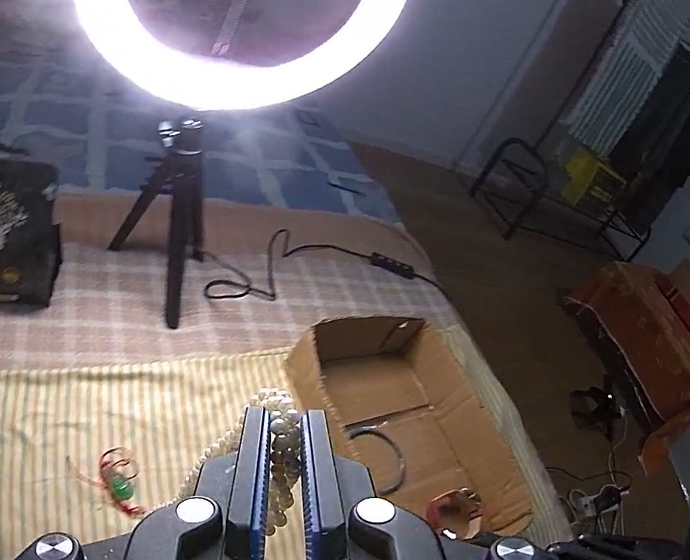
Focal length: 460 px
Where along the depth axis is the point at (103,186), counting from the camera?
Approximately 0.556 m.

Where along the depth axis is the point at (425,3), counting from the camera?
Approximately 1.609 m.

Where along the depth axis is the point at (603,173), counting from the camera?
Approximately 2.018 m.

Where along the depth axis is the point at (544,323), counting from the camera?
Approximately 1.565 m.

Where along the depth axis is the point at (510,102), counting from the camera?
Approximately 2.108 m.

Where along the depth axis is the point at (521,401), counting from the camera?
Approximately 1.176 m.

